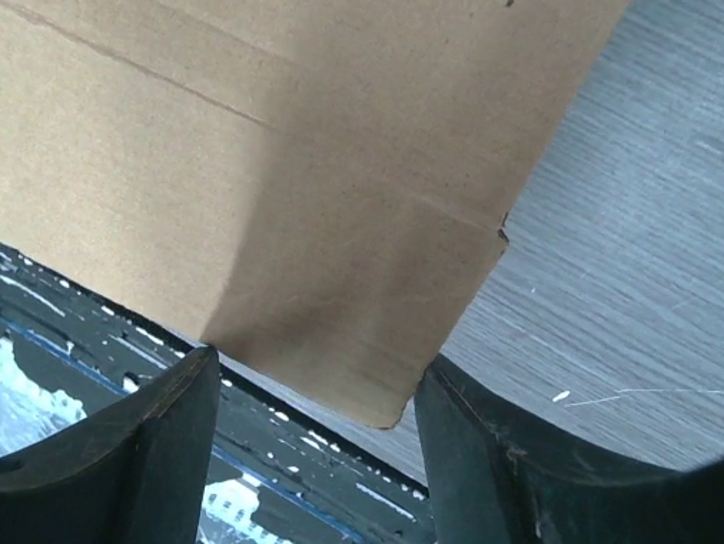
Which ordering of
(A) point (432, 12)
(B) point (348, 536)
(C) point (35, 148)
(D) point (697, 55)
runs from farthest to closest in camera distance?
1. (B) point (348, 536)
2. (D) point (697, 55)
3. (C) point (35, 148)
4. (A) point (432, 12)

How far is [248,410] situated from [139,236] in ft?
0.69

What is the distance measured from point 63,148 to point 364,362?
0.281 feet

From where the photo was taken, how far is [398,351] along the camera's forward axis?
12.9cm

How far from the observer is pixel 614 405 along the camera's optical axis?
0.804 feet

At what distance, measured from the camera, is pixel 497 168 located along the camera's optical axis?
11.1 centimetres

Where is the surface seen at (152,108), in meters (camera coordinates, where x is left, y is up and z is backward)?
(0.045, 0.035, -0.118)

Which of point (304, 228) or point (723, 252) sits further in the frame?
point (723, 252)

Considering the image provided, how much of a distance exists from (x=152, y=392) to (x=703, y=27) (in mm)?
183

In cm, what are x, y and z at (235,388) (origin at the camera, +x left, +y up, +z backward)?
(7.2, -6.6, -31.4)

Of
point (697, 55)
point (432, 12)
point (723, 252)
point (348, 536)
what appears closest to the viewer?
point (432, 12)

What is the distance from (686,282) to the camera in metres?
0.21

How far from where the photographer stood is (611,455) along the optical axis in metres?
0.08

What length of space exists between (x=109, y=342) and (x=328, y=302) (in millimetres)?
252

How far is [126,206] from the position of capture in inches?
5.04

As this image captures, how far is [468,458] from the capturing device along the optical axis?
0.09m

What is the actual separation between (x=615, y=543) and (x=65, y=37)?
13.1cm

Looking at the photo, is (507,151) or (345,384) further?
(345,384)

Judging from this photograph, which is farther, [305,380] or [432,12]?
[305,380]

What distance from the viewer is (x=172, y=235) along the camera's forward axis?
5.06 inches

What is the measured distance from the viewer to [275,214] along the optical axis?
0.12 m

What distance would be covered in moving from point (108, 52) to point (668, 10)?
158mm

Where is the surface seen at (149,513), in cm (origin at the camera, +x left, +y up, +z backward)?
(3.4, -3.9, -8.7)
